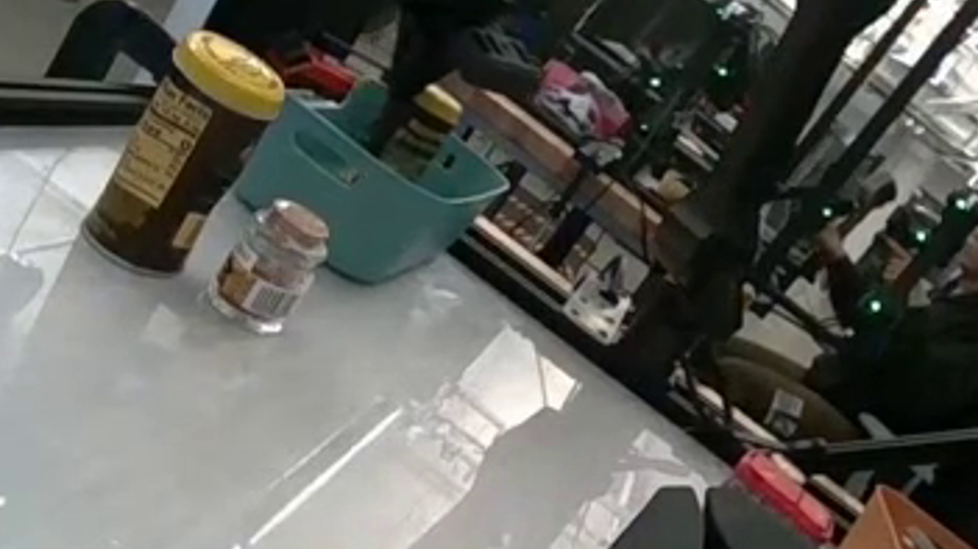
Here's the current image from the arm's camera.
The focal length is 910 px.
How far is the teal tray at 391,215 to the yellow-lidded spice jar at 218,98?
16.0 centimeters
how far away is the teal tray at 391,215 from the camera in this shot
55.5 centimeters
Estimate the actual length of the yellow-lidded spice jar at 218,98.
11.7 centimeters
